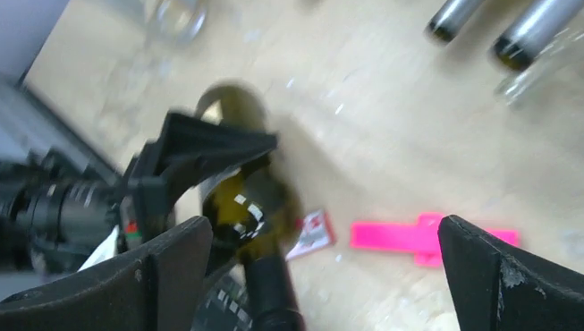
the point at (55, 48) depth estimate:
64 centimeters
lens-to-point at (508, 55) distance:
24 centimeters
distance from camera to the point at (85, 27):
62 centimeters
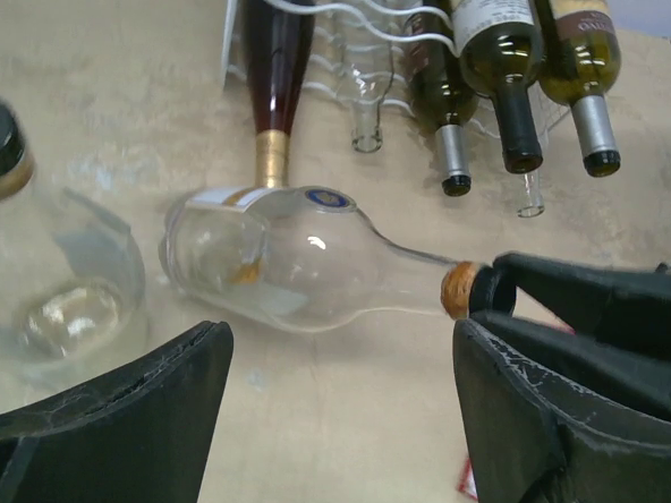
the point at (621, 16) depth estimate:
76 centimeters
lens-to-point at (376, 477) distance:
39 centimeters
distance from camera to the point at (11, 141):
16 centimeters
